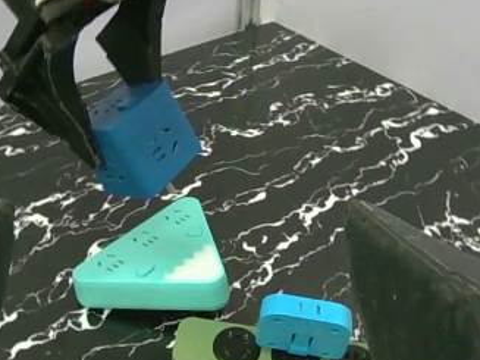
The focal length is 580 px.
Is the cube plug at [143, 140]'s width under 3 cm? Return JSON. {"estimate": false}
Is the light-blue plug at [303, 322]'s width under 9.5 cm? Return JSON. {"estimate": true}
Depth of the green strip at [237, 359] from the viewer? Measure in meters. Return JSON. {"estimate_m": 0.434}
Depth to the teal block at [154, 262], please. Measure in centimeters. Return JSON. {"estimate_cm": 49.9}
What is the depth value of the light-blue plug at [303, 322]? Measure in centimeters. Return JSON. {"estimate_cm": 39.9}
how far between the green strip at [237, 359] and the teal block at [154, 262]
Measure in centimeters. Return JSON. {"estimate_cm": 11.0}
